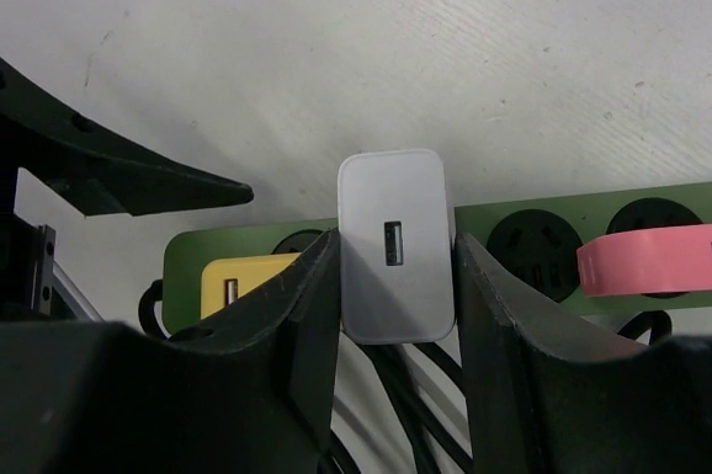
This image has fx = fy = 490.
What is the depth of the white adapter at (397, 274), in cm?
14.1
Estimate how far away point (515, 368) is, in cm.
6.6
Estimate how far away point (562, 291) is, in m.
0.171
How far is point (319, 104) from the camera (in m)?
0.266
